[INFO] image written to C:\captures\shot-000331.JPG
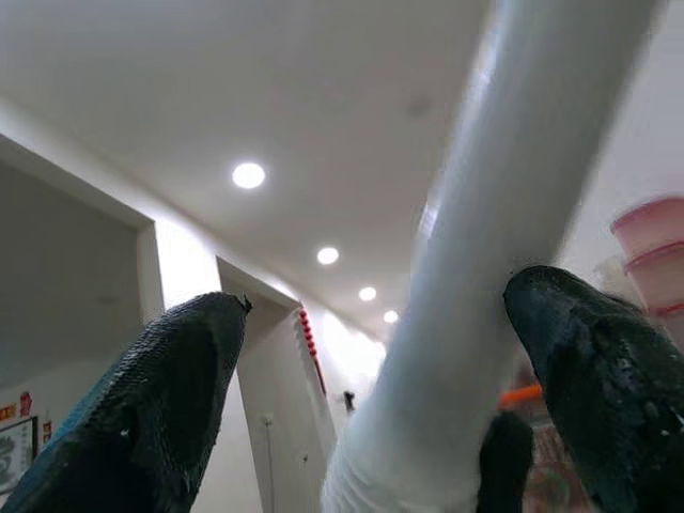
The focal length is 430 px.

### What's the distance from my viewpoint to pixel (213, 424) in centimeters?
around 7.8 centimetres

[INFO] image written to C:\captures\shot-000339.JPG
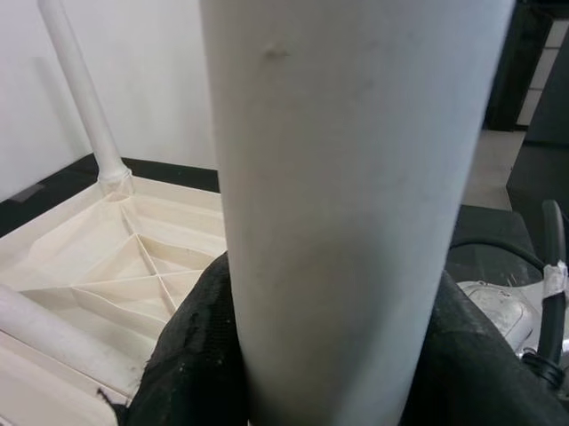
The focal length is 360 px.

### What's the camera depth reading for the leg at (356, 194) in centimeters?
around 5.3 centimetres

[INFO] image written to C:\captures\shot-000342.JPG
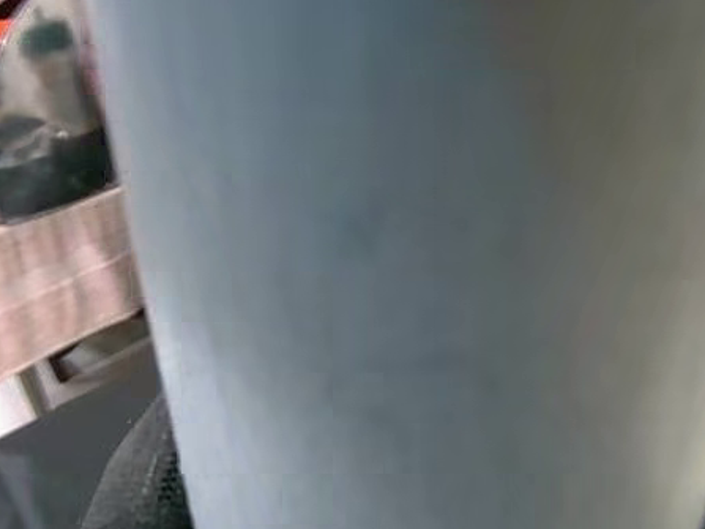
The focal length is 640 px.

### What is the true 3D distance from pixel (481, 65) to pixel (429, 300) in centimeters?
around 1.7 centimetres

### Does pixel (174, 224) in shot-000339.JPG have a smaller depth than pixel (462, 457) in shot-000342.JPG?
no

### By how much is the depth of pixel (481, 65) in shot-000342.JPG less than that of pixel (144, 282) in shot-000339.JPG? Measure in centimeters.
36.8 centimetres

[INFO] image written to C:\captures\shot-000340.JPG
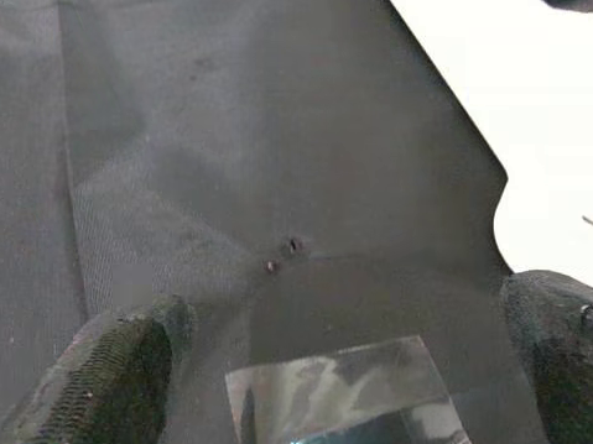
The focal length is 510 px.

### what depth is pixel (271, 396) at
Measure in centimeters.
around 13.6 centimetres

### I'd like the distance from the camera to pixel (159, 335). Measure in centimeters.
around 8.4 centimetres

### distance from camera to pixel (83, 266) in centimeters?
around 15.8 centimetres

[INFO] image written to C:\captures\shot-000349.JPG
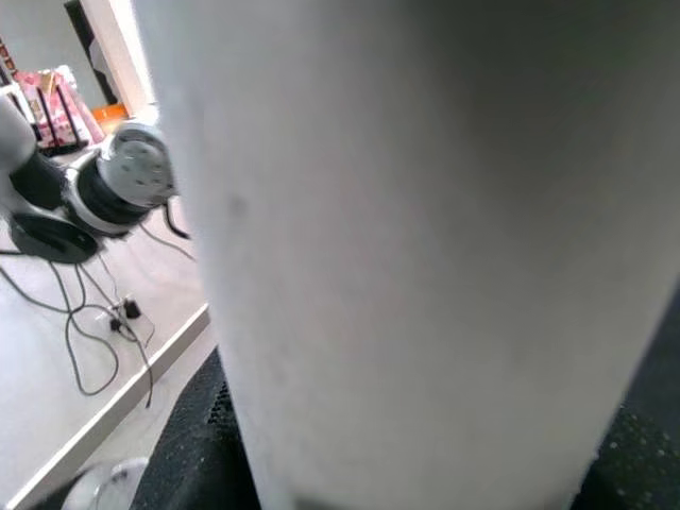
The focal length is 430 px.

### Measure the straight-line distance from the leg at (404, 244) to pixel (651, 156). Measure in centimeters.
around 2.5 centimetres

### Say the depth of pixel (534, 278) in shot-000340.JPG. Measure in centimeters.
around 8.9 centimetres

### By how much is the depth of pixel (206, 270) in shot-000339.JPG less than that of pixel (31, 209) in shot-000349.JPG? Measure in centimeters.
26.3 centimetres

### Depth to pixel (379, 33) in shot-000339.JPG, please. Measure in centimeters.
around 4.3 centimetres

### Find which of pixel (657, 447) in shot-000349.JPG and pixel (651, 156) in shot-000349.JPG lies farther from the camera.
pixel (657, 447) in shot-000349.JPG

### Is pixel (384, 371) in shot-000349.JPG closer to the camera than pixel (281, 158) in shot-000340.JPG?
yes

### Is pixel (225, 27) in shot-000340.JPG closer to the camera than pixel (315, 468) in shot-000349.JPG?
no

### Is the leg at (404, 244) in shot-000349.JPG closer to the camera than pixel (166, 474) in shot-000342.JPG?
yes

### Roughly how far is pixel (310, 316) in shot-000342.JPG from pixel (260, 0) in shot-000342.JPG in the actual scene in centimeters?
around 2.3 centimetres

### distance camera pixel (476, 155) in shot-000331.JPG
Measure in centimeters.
around 9.7 centimetres

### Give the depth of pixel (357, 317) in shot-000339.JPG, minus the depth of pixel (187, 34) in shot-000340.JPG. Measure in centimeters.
-17.7 centimetres

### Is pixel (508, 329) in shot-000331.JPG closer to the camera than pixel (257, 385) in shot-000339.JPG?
no

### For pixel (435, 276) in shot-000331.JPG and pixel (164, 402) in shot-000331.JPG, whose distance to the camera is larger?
pixel (435, 276) in shot-000331.JPG

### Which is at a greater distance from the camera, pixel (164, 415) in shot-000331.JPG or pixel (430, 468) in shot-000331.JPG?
pixel (430, 468) in shot-000331.JPG

